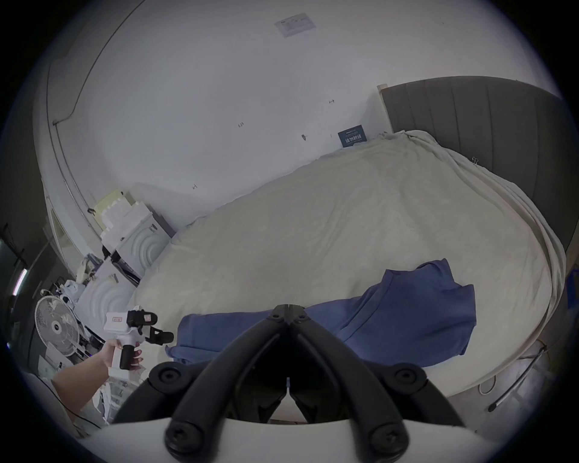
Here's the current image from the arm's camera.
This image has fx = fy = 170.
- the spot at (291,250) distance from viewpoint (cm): 47
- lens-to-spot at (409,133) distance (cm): 59
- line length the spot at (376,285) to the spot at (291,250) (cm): 25
